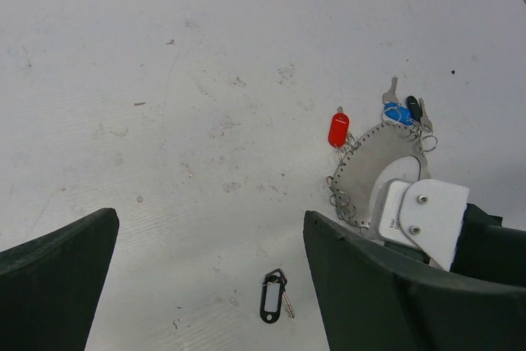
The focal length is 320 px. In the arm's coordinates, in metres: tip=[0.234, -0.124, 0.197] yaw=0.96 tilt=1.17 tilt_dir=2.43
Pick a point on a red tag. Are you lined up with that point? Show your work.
Red tag: at (337, 138)
Spot straight below the gripper: (174, 243)
Gap right in the image ~ 0.198 m
Gap up in the image ~ 0.136 m
Image right, in the arm's axes = (cos(yaw), sin(yaw)) = (cos(0.96), sin(0.96)) = (0.574, 0.819)
Image up, in the arm's axes = (-sin(yaw), cos(yaw)) = (-0.819, 0.574)
Move = gap right * image right + gap up * image up = 0.198 * (0.574, 0.819) + 0.136 * (-0.819, 0.574) = (0.002, 0.240) m
New position = tip + move = (0.234, -0.124) + (0.002, 0.240) = (0.236, 0.116) m
Length of the move = sqrt(0.002**2 + 0.240**2) = 0.240 m
Lined up (within 0.02 m)? 0.240 >= 0.02, so no
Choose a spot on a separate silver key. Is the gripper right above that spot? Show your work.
Separate silver key: at (389, 98)
Spot straight below the gripper: (174, 243)
Gap right in the image ~ 0.287 m
Gap up in the image ~ 0.206 m
Image right, in the arm's axes = (cos(yaw), sin(yaw)) = (cos(0.96), sin(0.96)) = (0.574, 0.819)
Image up, in the arm's axes = (-sin(yaw), cos(yaw)) = (-0.819, 0.574)
Move = gap right * image right + gap up * image up = 0.287 * (0.574, 0.819) + 0.206 * (-0.819, 0.574) = (-0.004, 0.353) m
New position = tip + move = (0.234, -0.124) + (-0.004, 0.353) = (0.230, 0.229) m
Length of the move = sqrt((-0.004)**2 + 0.353**2) = 0.353 m
Lined up (within 0.02 m)? 0.353 >= 0.02, so no
